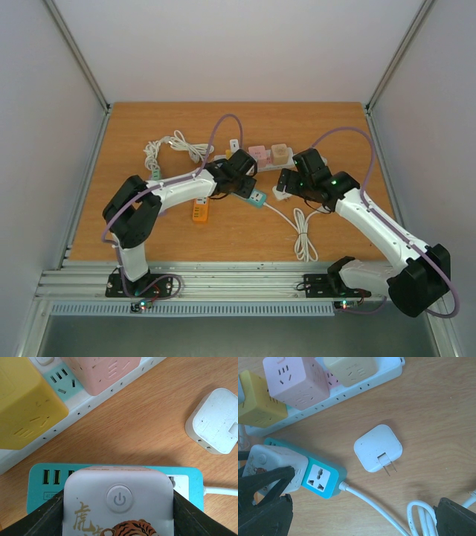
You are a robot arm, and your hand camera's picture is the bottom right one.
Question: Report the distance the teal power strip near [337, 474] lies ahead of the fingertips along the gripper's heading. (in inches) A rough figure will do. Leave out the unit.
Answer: 5

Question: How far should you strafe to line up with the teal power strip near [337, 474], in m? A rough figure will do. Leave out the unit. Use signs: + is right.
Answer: -0.04

